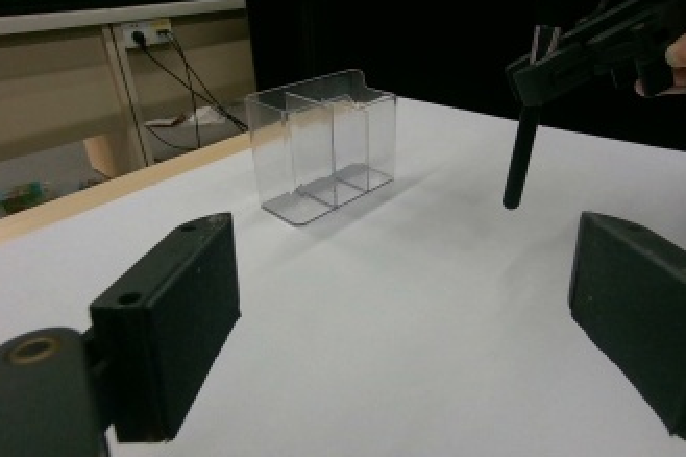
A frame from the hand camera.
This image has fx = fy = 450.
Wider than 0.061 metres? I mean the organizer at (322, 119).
yes
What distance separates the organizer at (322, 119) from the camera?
about 0.355 metres
